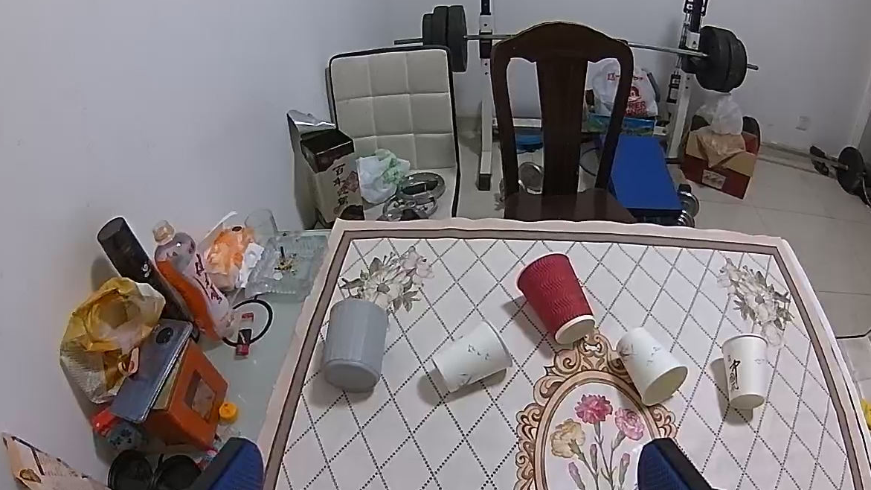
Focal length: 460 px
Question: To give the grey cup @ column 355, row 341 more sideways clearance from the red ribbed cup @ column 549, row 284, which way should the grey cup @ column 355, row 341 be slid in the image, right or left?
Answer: left

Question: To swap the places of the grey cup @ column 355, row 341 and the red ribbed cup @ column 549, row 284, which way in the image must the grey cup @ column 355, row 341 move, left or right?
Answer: right

